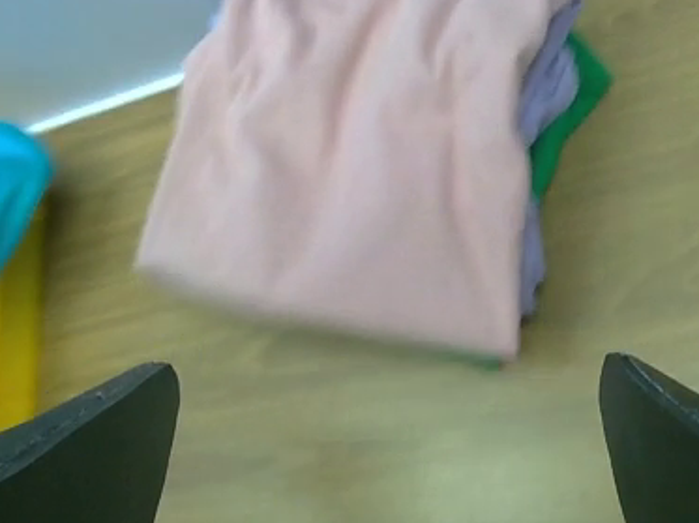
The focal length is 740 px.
<question>Based on this photo, what's the distance between the spot at pixel 591,381 and the spot at pixel 403,418?
a) 11.4 cm
b) 24.7 cm</question>
<answer>a)</answer>
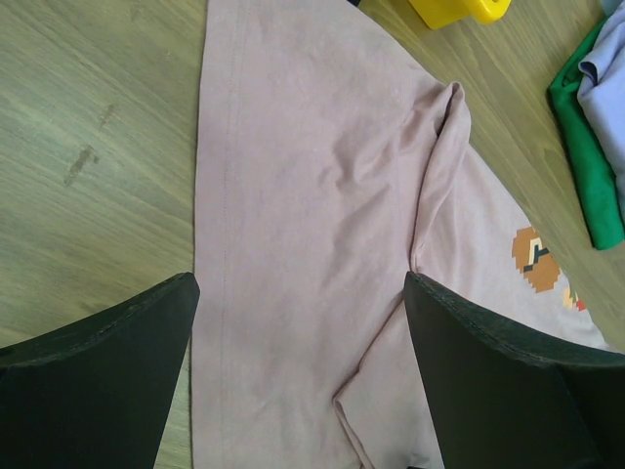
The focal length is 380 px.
<question>Based on this photo, what's the distance between the spot at pixel 421,115 and the lavender cloth t-shirt at 610,68?
a) 14.6 cm
b) 78.1 cm
c) 25.5 cm
d) 44.6 cm</question>
<answer>c)</answer>
